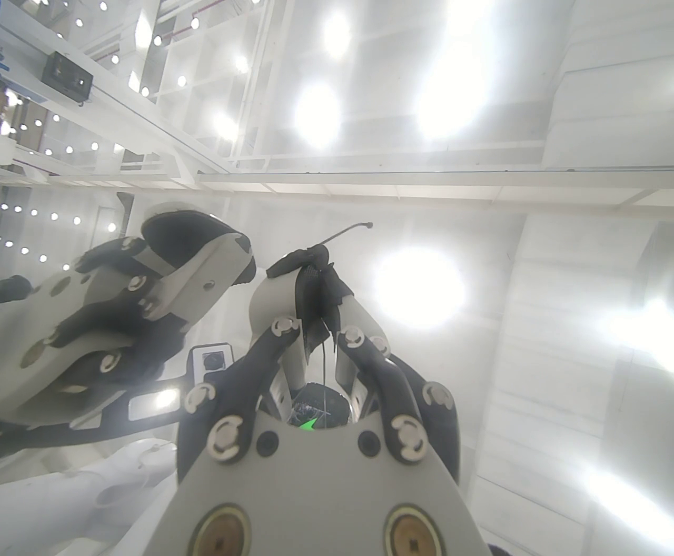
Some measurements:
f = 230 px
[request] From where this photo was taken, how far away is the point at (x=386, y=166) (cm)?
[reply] 338.3 centimetres
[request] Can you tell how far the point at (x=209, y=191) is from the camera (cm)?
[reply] 501.7 centimetres
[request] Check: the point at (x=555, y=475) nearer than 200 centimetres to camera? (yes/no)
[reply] no
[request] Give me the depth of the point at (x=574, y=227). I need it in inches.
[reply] 107.0 inches
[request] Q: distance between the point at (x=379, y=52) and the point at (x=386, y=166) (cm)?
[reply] 166.7 centimetres
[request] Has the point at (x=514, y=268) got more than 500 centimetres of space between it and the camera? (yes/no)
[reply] no
